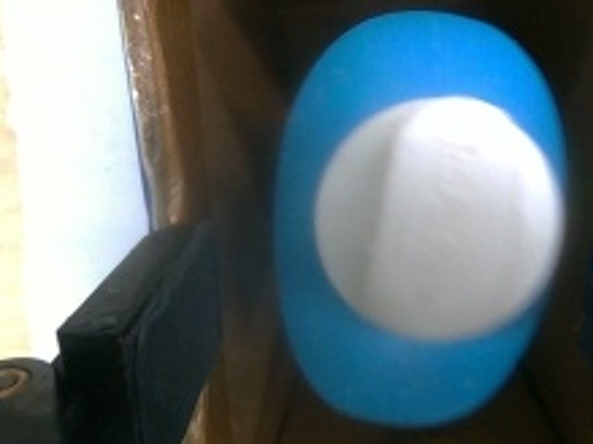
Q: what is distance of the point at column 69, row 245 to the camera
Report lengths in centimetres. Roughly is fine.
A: approximately 29 centimetres
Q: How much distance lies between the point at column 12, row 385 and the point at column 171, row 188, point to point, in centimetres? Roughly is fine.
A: approximately 4 centimetres
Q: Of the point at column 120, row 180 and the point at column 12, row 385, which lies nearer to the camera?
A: the point at column 12, row 385
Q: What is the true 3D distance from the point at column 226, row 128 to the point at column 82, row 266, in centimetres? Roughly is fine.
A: approximately 18 centimetres
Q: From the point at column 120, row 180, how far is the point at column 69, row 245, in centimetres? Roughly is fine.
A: approximately 4 centimetres
